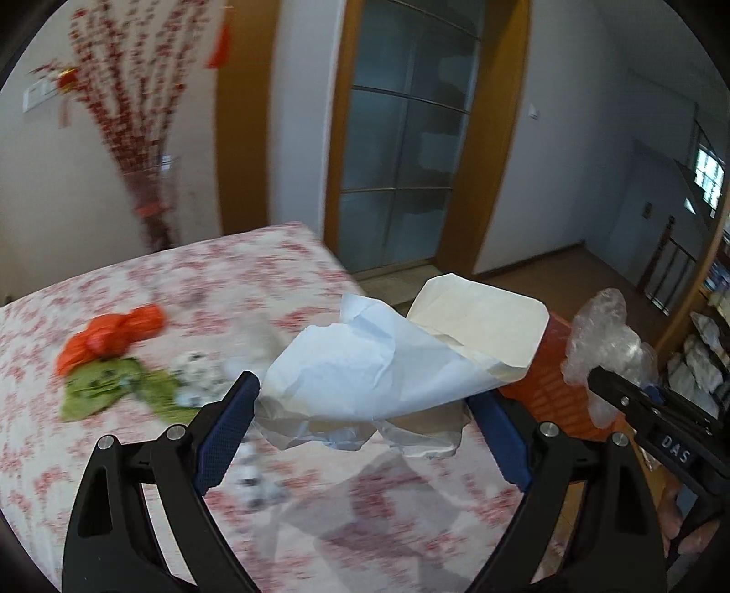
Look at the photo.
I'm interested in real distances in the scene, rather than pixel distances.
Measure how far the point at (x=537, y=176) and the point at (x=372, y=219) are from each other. Around 1.216 meters
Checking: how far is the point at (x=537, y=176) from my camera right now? Around 1.534 meters
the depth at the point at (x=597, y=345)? Around 0.133 meters
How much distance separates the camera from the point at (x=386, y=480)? Around 0.175 meters
